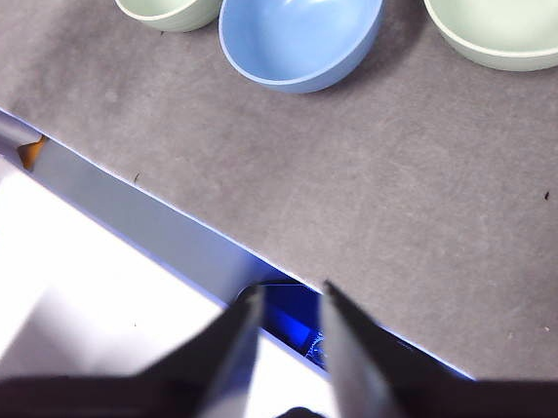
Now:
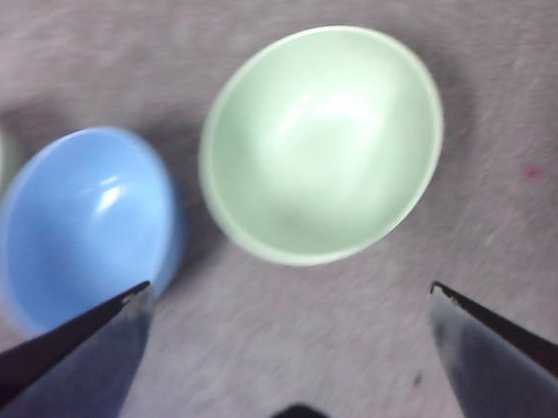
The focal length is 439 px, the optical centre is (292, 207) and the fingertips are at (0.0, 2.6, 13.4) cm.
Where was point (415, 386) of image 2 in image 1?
[544, 199]
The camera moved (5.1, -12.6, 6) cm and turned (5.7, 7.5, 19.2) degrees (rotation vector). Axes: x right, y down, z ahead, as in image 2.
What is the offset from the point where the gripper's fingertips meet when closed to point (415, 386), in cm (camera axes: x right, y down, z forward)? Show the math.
In image 1: (544, 199)
Lens distortion: small
Without the rotation = (544, 199) rotated by (-5.7, -7.5, -19.2) degrees = (464, 173)
Disparity in y = 173 - 386 = -213 px
Pixels from centre = 173 - 207 = -34 px
Depth = (focal length * move down - pixels from centre * move ahead) / disparity = (439 * (-12.6) - (-34) * 6) / (-213) = (-5531.4 - (-204)) / (-213) = -5327.4 / (-213) = 25.0 cm
Right of the camera = (x - centre x) * depth / focal length = (415 - 292) * 25.0 / 439 = 7.0 cm
Down from the camera = (y - centre y) * depth / focal length = (386 - 207) * 25.0 / 439 = 10.2 cm
From the fingertips = (right, down, depth) - fingertips = (7.0, 10.2, 25.0) - (0.0, 2.6, 13.4) = (7.0, 7.6, 11.6) cm
Would closing now pinch that exact spot? no
